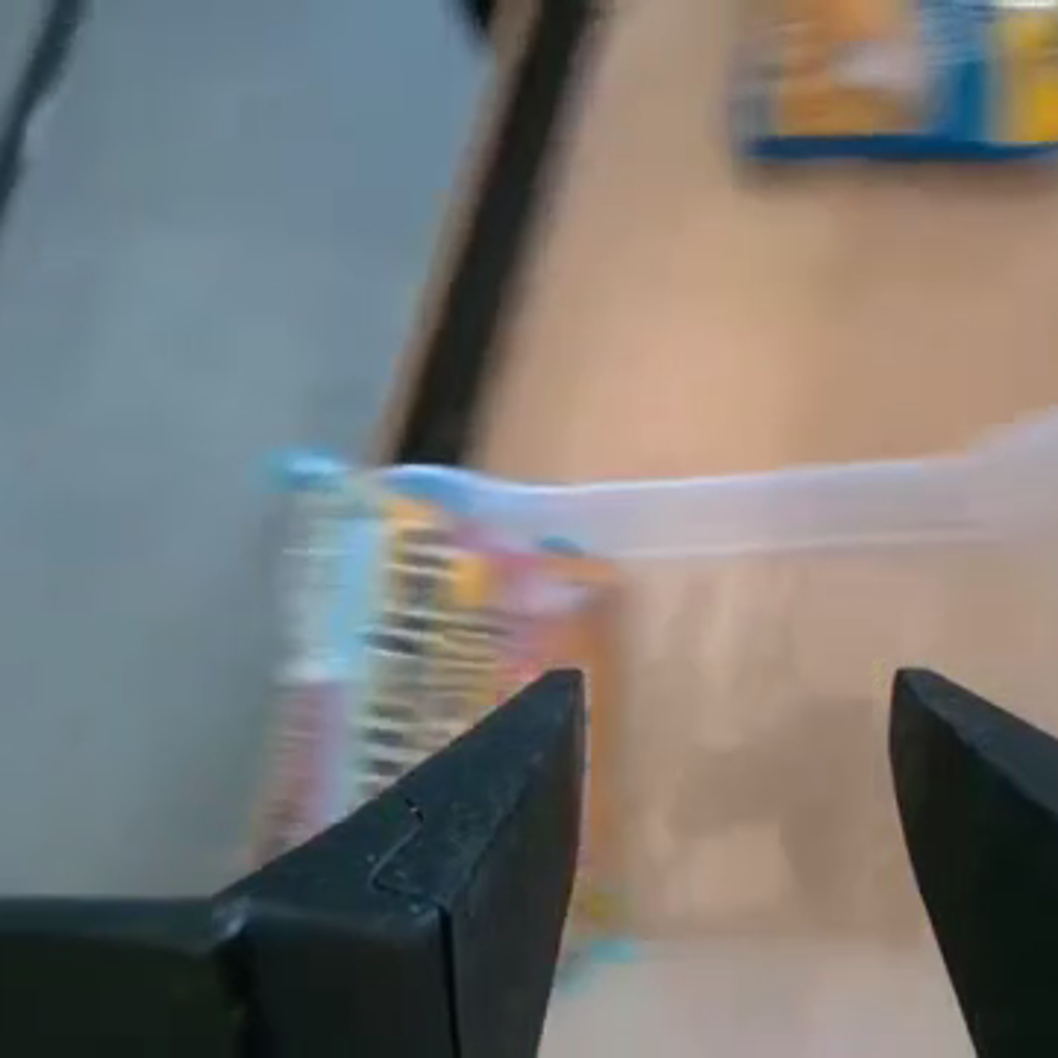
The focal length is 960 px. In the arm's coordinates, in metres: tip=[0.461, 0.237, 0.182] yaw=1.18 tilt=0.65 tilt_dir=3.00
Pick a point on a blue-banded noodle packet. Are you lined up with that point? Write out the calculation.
Blue-banded noodle packet: at (883, 77)
Spot straight below the gripper: (797, 769)
Offset right in the picture ≈ 0.038 m
Offset up in the picture ≈ 0.203 m
Picture right, in the arm's axes = (cos(yaw), sin(yaw)) = (cos(1.18), sin(1.18)) = (0.381, 0.925)
Picture up, in the arm's axes = (-sin(yaw), cos(yaw)) = (-0.925, 0.381)
Move = offset right · picture right + offset up · picture up = 0.038 · (0.381, 0.925) + 0.203 · (-0.925, 0.381) = (-0.173, 0.112) m
Target = tip + move = (0.461, 0.237) + (-0.173, 0.112) = (0.288, 0.349) m
Distance to move = √((-0.173)² + 0.112²) = 0.206 m
Lined up (within 0.02 m)? 0.206 ≥ 0.02, so no
